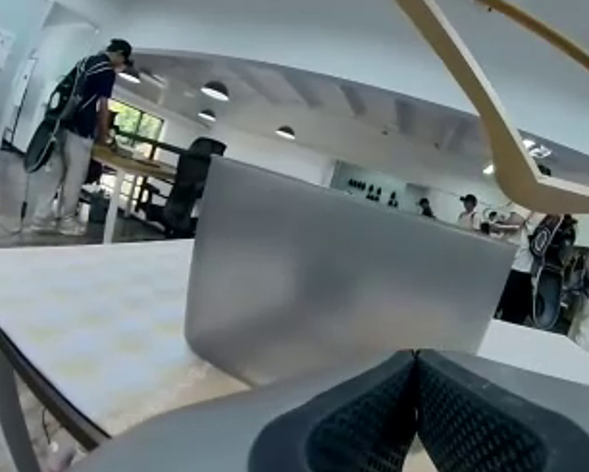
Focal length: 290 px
- point-to-point distance point column 222, row 0–the container located at column 333, row 282: 4.9 meters
- foreground pick, the container located at column 333, row 282 vs point column 199, row 228: the container located at column 333, row 282
- depth of point column 270, row 307: 0.3 meters
- estimated depth of point column 582, row 262: 2.4 meters
